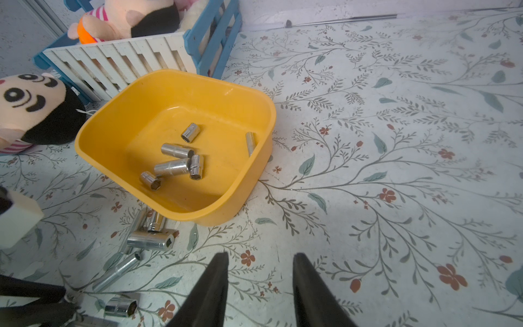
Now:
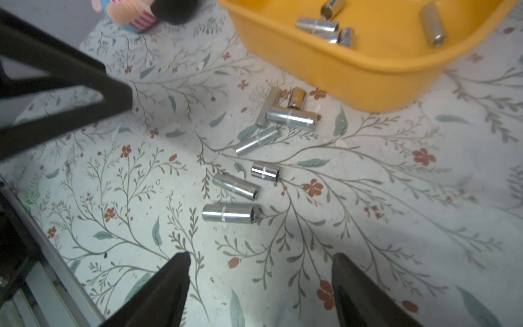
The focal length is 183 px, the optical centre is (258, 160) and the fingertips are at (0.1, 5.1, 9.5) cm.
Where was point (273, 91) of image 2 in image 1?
[141, 211]
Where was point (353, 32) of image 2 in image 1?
[201, 156]
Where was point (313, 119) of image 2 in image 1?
[166, 240]
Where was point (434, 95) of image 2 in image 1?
[255, 201]
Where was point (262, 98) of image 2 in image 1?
[132, 220]
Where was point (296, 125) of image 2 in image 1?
[153, 248]
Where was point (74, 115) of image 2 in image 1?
out of view
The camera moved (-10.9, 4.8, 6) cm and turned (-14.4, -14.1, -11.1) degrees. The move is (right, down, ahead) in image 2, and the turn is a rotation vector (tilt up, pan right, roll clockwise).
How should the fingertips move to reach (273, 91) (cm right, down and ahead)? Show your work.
In image 1: (141, 211)
Lens distortion: small
Corrected for the turn = (141, 211) rotated by (14.4, 14.1, 11.1) degrees = (196, 145)
Disparity in x = 196 − 273 = -77 px
Pixels from centre = 196 − 258 = -62 px
Depth = (focal length × move right − pixels from centre × move ahead) ÷ disparity = (183 × (-10.9) − (-62) × 6) ÷ (-77) = (-1994.7 − (-372)) ÷ (-77) = -1622.7 ÷ (-77) = 21.1 cm
Right of the camera ≈ 1.7 cm
Down from the camera ≈ -7.4 cm
From the fingertips = (right, down, depth) − fingertips = (1.7, -7.4, 21.1) − (0.1, 5.1, 9.5) = (1.6, -12.5, 11.6) cm
Between the fingers? no
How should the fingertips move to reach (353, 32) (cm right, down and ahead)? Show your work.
In image 1: (201, 156)
Lens distortion: small
Corrected for the turn = (201, 156) rotated by (14.4, 14.1, 11.1) degrees = (253, 103)
Disparity in x = 253 − 353 = -100 px
Pixels from centre = 253 − 258 = -5 px
Depth = (focal length × move right − pixels from centre × move ahead) ÷ disparity = (183 × (-10.9) − (-5) × 6) ÷ (-100) = (-1994.7 − (-30)) ÷ (-100) = -1964.7 ÷ (-100) = 19.6 cm
Right of the camera ≈ 10.1 cm
Down from the camera ≈ -12.8 cm
From the fingertips = (right, down, depth) − fingertips = (10.1, -12.8, 19.6) − (0.1, 5.1, 9.5) = (10.0, -17.9, 10.1) cm
Between the fingers? no
